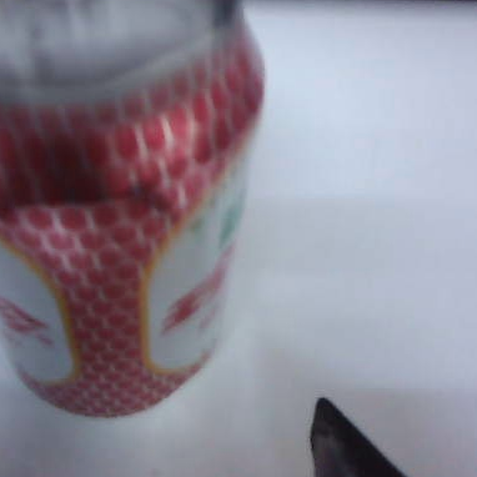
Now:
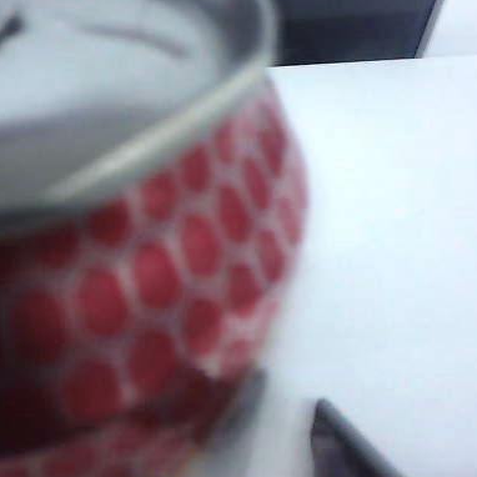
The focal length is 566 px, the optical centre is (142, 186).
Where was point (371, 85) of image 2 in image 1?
[475, 35]
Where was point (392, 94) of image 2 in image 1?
out of view
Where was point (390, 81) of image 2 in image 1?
out of view
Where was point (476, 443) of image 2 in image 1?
out of view
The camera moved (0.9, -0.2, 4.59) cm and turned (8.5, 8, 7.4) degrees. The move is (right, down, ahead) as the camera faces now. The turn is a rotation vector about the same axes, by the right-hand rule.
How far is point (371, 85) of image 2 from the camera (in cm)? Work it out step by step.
Same point in image 1: (475, 35)
Lens distortion: small
Corrected for the turn = (475, 35) rotated by (-8.5, -8, -7.4) degrees = (353, 96)
Parallax in x = 353 - 371 = -18 px
Pixels from centre = 353 - 142 = 211 px
Depth = (focal length * move right - pixels from centre * move ahead) / parallax = (566 * 0.9 - 211 * 4.59) / (-18) = (509.4 - 968.49) / (-18) = -459.09 / (-18) = 25.5 cm
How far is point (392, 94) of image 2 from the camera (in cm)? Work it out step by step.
Same point in image 1: out of view, so can't triangulate
Depth ~ 24.7 cm
